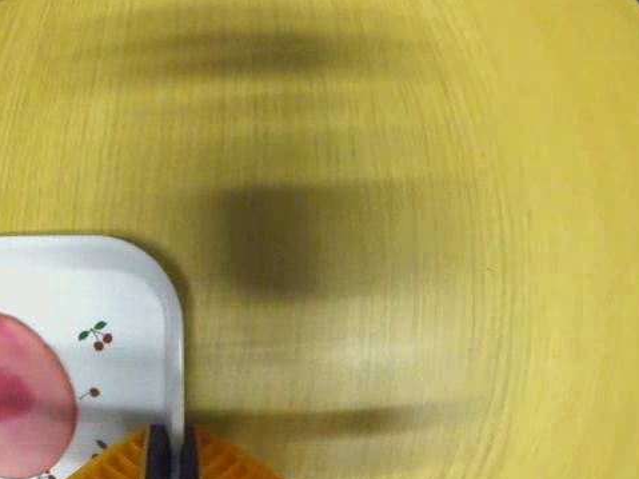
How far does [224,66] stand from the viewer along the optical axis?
0.174m

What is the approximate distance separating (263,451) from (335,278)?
0.083 meters

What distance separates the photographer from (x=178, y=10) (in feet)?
0.576

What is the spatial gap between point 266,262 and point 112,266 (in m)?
0.059

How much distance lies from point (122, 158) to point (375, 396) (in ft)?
0.493

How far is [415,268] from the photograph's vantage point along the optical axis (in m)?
0.167

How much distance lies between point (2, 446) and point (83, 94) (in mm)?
190

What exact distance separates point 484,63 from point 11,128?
229mm

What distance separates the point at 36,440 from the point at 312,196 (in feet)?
0.538

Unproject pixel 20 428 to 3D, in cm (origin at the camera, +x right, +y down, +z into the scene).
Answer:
(-11.9, 9.4, 13.6)

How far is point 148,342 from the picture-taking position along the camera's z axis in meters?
0.151

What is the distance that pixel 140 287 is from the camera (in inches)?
6.05

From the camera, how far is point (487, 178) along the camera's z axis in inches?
6.94

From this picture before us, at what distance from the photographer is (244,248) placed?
164 millimetres

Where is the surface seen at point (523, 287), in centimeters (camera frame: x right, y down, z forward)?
(8.9, 2.1, 17.1)

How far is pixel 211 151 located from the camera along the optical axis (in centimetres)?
16.8

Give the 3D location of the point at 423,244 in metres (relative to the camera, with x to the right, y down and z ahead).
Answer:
(0.041, 0.002, 0.169)

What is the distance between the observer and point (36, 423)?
137mm
